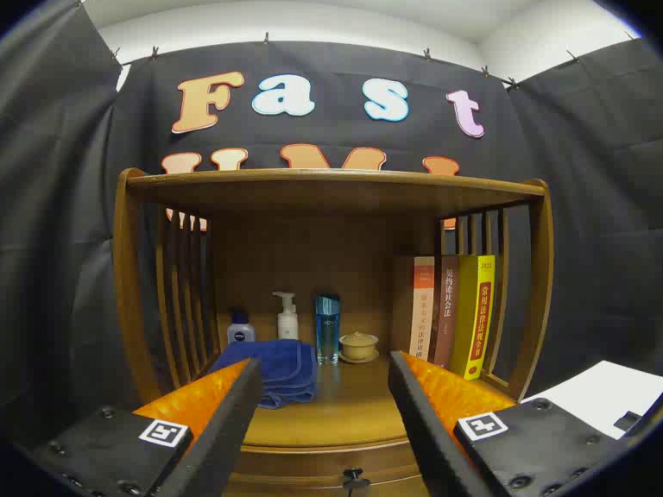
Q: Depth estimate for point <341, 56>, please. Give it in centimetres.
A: 107.7
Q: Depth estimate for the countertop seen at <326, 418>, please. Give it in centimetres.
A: 36.2
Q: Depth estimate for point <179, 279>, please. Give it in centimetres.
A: 42.3
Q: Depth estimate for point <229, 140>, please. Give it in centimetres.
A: 99.3
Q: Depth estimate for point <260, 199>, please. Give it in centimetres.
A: 41.0
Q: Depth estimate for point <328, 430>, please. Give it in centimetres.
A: 32.8
